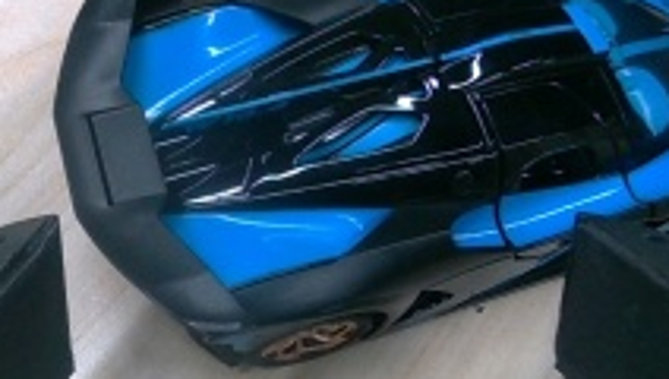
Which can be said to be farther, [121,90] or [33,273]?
[121,90]

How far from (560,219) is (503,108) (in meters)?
0.021

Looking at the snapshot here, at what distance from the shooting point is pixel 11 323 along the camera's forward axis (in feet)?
0.244

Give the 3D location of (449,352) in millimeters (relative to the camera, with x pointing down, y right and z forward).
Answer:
(30, 21, 131)

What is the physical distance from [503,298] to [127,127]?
0.079m

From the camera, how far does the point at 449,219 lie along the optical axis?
0.114 meters

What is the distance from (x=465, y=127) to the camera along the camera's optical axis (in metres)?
0.120

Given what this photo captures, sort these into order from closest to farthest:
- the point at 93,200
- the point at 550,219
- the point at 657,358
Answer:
1. the point at 657,358
2. the point at 93,200
3. the point at 550,219

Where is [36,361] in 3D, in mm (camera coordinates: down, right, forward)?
(22, -37, 81)

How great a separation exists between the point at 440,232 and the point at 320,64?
0.116 feet

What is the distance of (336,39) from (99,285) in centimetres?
6.3

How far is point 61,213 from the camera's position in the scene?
13.1 cm

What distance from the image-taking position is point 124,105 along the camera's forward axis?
0.106 metres

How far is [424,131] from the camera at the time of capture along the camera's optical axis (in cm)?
11.8

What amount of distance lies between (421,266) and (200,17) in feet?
0.190

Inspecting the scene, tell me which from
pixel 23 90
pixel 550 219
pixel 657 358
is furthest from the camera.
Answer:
pixel 23 90

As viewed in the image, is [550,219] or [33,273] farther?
[550,219]

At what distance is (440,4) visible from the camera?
0.426 ft

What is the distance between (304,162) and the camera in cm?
11.2

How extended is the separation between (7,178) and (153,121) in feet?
0.141

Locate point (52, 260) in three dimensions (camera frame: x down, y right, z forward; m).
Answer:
(0.009, -0.037, 0.087)

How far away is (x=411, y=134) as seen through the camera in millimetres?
118

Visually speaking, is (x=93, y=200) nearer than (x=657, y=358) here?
No
